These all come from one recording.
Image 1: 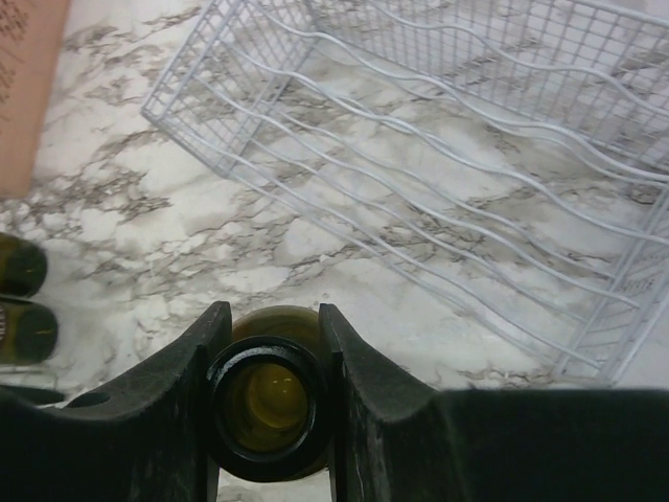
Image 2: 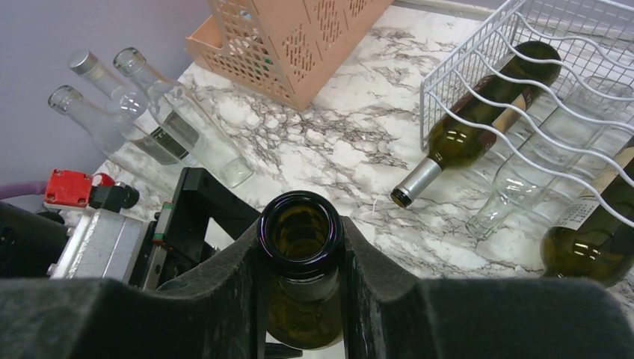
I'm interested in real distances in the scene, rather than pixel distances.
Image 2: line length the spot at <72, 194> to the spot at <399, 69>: 52.6 centimeters
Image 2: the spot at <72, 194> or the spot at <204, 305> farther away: The spot at <72, 194>
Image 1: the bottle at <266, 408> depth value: 11.0 centimeters
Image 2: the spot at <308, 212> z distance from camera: 12.7 centimeters
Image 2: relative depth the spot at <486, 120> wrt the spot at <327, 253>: 28.9 centimeters
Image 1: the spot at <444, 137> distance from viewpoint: 44.6 centimeters
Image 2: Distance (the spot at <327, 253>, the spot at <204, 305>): 5.9 centimeters
